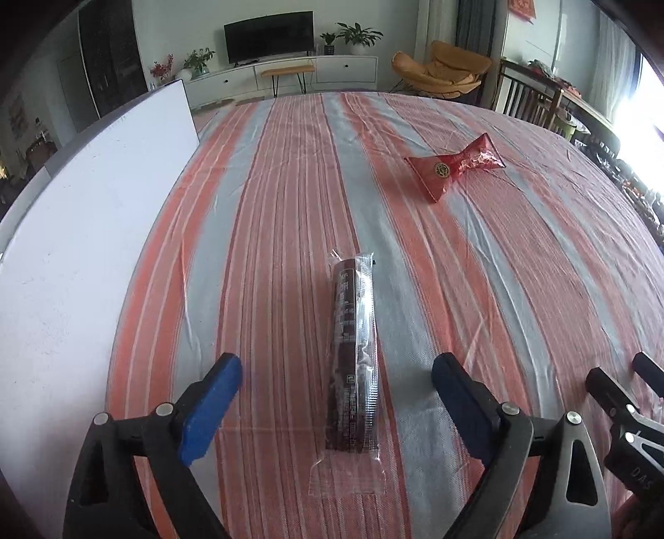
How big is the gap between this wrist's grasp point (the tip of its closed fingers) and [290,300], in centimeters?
3.6

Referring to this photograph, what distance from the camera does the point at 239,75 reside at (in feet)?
5.664

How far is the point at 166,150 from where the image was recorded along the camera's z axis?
0.199m

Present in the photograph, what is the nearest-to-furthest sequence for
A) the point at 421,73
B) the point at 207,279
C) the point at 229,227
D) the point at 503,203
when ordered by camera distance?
the point at 207,279 → the point at 229,227 → the point at 503,203 → the point at 421,73

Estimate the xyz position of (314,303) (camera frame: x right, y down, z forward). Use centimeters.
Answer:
(-1.1, 1.0, 13.5)

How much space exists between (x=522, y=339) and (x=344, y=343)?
0.107 meters

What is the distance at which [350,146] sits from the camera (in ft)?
0.766

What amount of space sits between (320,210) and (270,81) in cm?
261.9

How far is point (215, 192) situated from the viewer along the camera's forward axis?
19.6cm

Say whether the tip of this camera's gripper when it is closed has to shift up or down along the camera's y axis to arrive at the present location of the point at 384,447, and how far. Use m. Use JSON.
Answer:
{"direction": "down", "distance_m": 0.036}

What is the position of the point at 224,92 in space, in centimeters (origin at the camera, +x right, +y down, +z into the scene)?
(-111.4, -193.1, 183.8)

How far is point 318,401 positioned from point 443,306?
8.2 cm

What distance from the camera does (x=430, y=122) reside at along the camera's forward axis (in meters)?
0.289

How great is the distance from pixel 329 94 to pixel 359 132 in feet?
0.662

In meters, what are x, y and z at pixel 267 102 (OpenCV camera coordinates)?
(-0.120, -0.319, 0.353)

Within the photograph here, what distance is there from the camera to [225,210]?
180mm

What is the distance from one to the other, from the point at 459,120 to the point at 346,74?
2.386 meters

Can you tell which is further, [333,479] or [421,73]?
[421,73]

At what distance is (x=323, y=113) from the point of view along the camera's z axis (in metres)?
0.299

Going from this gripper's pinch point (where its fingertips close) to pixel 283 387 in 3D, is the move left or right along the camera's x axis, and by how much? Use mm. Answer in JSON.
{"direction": "left", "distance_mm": 24}

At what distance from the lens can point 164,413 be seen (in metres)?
0.060

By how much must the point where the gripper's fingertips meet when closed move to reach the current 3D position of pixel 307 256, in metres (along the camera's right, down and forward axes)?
(-0.017, -0.052, 0.022)

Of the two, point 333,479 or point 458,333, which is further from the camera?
point 458,333

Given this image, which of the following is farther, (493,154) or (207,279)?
(493,154)

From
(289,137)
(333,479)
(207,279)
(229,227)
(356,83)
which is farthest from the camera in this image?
(356,83)

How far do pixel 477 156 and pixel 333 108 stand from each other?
230 millimetres

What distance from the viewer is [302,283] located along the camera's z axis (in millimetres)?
142
